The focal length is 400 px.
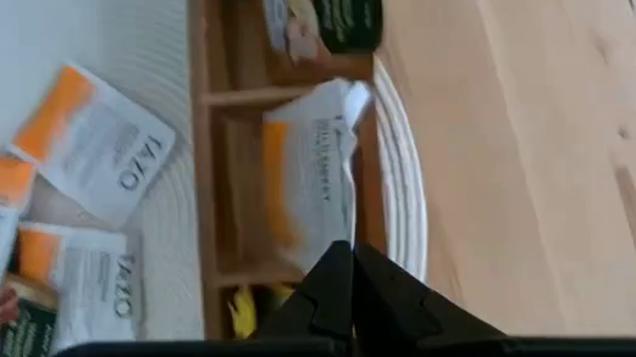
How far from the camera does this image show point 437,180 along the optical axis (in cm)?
21.0

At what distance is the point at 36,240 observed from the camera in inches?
8.52

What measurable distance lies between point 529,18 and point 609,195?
10.3cm

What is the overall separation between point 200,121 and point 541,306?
7.53 inches

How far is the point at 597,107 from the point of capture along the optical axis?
208 millimetres

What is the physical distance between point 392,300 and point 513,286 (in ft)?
0.54

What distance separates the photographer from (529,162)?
0.21 meters

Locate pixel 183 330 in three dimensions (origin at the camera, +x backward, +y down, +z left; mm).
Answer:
(-212, 84, 73)

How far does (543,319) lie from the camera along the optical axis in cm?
20.0

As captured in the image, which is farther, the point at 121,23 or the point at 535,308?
the point at 121,23

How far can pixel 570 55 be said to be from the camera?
0.21m

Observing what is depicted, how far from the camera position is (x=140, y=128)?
222 millimetres

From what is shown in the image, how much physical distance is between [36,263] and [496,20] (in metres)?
0.29

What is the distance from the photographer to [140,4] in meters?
0.23

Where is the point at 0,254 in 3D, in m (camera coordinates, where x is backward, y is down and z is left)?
(-0.213, 0.042, 0.175)

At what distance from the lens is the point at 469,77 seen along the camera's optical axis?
0.21m

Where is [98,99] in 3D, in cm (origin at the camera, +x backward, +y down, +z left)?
(-22.4, -4.5, 12.5)

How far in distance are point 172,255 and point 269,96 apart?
11.0cm

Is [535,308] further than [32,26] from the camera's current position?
No
